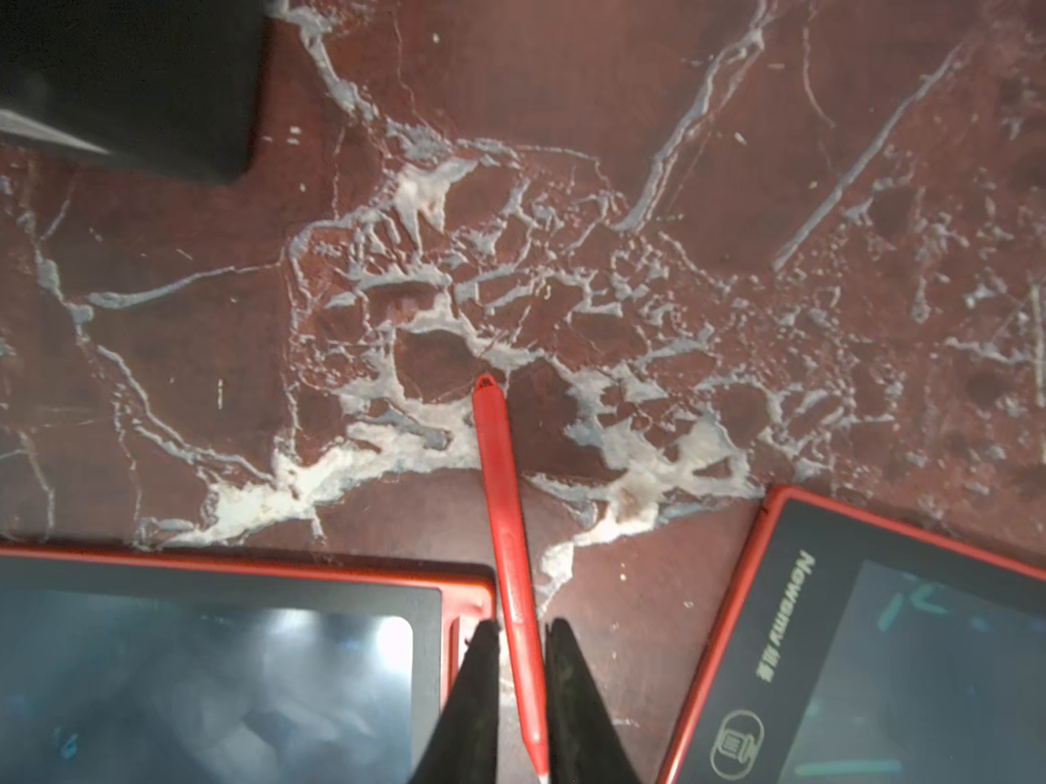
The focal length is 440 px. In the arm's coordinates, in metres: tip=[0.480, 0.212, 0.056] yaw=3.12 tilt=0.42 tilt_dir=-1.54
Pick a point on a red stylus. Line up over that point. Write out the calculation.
Red stylus: at (499, 479)
Spot straight below the gripper: (525, 572)
Offset right in the picture ≈ -0.008 m
Offset up in the picture ≈ 0.025 m
Picture right, in the arm's axes = (cos(yaw), sin(yaw)) = (cos(3.12), sin(3.12)) = (-1.000, 0.022)
Picture up, in the arm's axes = (-sin(yaw), cos(yaw)) = (-0.022, -1.000)
Move = offset right × picture right + offset up × picture up = -0.008 × (-1.000, 0.022) + 0.025 × (-0.022, -1.000) = (0.007, -0.025) m
Target = tip + move = (0.480, 0.212) + (0.007, -0.025) = (0.487, 0.187) m
Distance to move = √(0.007² + (-0.025)²) = 0.026 m
Lined up before the move (within 0.02 m)? 0.026 ≥ 0.02, so no
